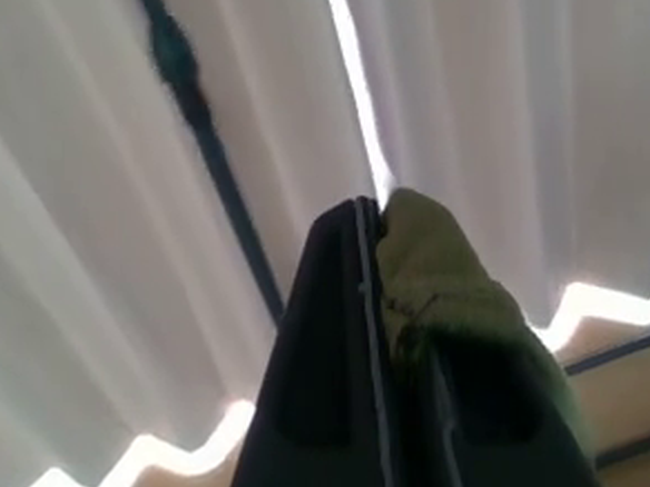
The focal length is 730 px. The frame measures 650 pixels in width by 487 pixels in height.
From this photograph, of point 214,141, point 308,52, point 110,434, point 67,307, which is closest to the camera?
point 214,141

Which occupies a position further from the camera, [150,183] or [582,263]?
[582,263]

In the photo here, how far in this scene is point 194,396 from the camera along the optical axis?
116.4 centimetres

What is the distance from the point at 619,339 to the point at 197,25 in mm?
864

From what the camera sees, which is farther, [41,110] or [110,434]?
[110,434]

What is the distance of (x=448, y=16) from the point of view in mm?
836

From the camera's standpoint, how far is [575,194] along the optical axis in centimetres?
105.8

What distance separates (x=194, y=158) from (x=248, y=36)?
151mm

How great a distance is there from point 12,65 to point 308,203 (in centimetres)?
39.4

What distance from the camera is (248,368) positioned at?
118.2 centimetres

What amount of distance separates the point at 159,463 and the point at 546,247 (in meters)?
0.738

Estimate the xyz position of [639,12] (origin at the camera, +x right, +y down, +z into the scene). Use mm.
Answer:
(367, -271, 859)

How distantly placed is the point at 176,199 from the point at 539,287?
0.607m

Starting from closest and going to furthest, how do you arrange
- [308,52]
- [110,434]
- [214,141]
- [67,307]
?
[214,141] → [308,52] → [67,307] → [110,434]

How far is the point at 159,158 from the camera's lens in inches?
34.11

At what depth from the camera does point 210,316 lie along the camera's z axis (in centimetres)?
109.6

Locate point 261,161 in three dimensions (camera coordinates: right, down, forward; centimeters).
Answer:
(-7.9, -10.1, 90.0)

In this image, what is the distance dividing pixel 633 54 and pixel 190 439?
0.876m

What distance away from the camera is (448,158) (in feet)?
3.208

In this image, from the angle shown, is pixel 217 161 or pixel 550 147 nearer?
pixel 217 161

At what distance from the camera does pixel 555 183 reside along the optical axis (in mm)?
1028

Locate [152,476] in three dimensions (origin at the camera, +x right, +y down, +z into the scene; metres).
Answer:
(-0.299, 0.402, 1.253)

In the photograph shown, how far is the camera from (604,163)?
1.024 meters
